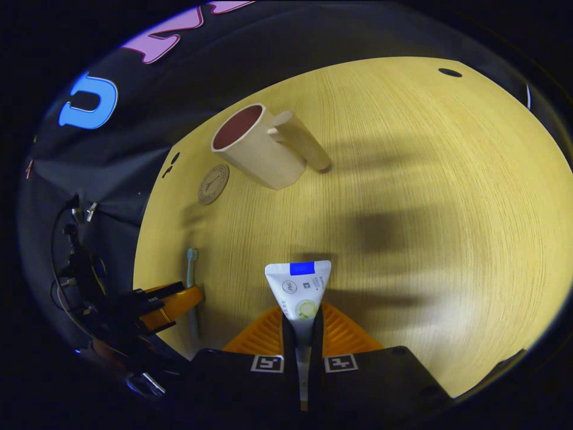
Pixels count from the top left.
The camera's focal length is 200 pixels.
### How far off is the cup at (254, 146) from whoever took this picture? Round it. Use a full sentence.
Measured from the camera, the cup at (254, 146) is 18 cm away.

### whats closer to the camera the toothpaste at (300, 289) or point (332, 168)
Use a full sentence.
Of the two, the toothpaste at (300, 289) and point (332, 168), the one nearest the camera is the toothpaste at (300, 289).

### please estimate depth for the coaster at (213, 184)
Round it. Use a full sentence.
The distance from the camera to the coaster at (213, 184) is 34 cm.

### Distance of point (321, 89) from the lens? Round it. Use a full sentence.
In this image, the depth of point (321, 89) is roughly 31 cm.

